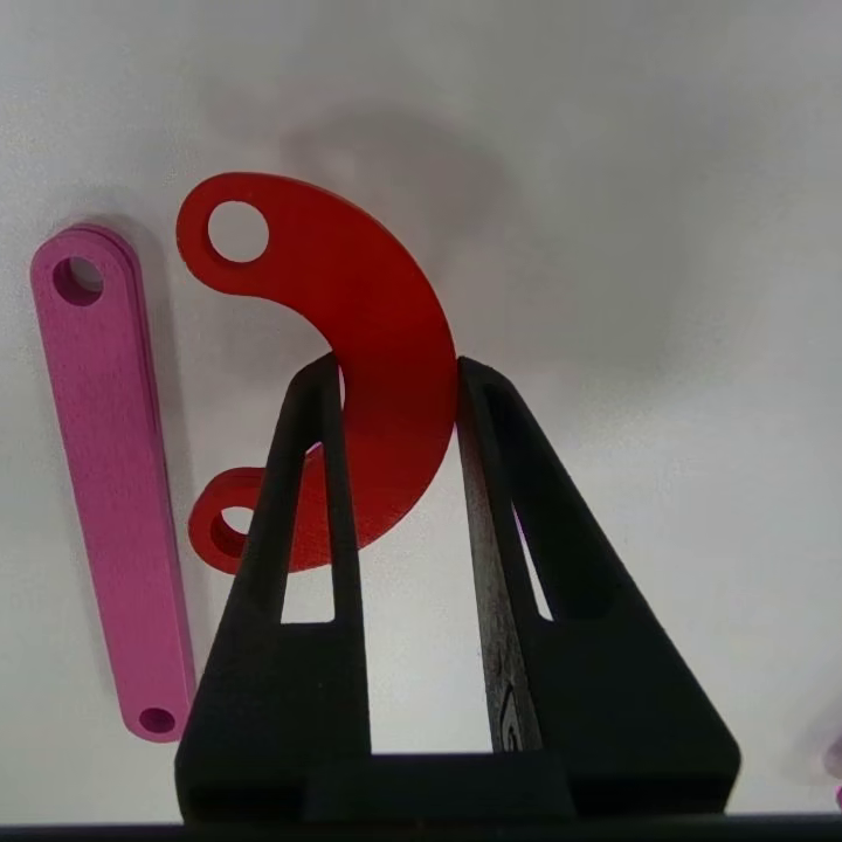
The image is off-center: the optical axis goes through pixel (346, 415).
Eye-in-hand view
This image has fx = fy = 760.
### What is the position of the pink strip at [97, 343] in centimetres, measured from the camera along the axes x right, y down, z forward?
(-4.7, -1.3, 14.1)

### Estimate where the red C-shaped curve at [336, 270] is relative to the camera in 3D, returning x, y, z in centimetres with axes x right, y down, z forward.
(-0.2, -2.2, 11.8)

